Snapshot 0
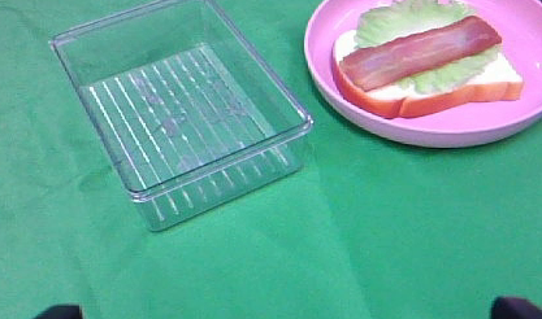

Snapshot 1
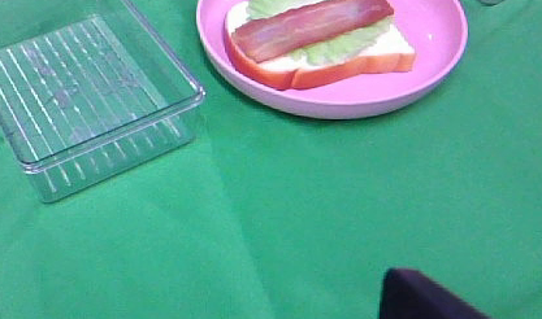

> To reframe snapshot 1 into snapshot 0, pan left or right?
left
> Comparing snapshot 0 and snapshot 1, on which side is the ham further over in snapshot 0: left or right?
right
